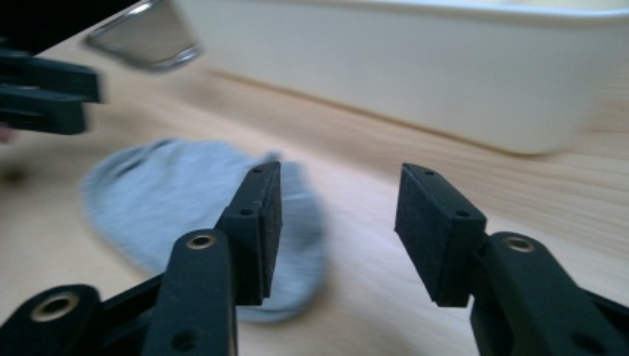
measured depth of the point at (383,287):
139 mm
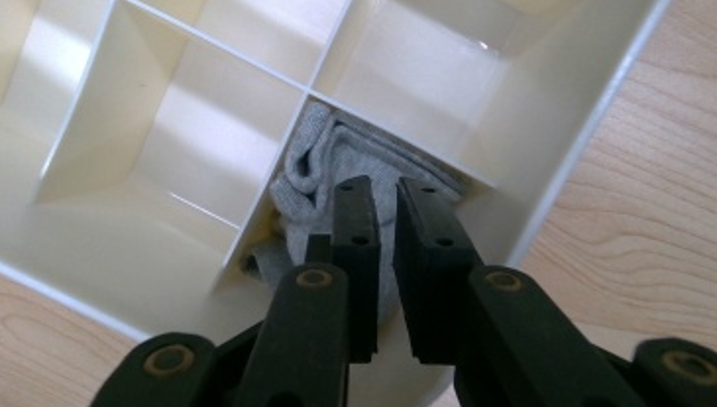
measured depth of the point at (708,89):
160 mm
